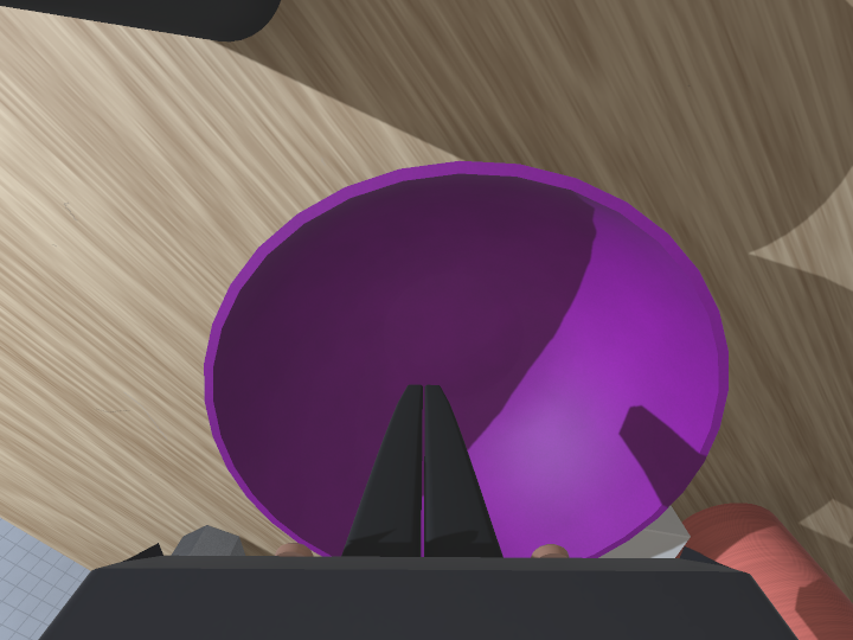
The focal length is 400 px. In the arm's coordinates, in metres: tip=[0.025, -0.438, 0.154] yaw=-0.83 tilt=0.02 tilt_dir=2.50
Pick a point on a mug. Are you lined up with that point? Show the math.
Mug: pixel (774, 567)
Going straight down, the gripper lands at: (428, 298)
Error right in the image ≈ 0.184 m
Error up in the image ≈ -0.134 m
Image right, in the arm's axes = (cos(yaw), sin(yaw)) = (cos(-0.83), sin(-0.83)) = (0.675, -0.738)
Image up, in the arm's axes = (-sin(yaw), cos(yaw)) = (0.738, 0.675)
Move = error right * image right + error up * image up = 0.184 * (0.675, -0.738) + (-0.134) * (0.738, 0.675) = (0.025, -0.226) m
New position = tip + move = (0.025, -0.438) + (0.025, -0.226) = (0.050, -0.664) m
Length of the move = sqrt(0.025^2 + (-0.226)^2) = 0.227 m
Lined up (within 0.02 m)? 0.227 >= 0.02, so no
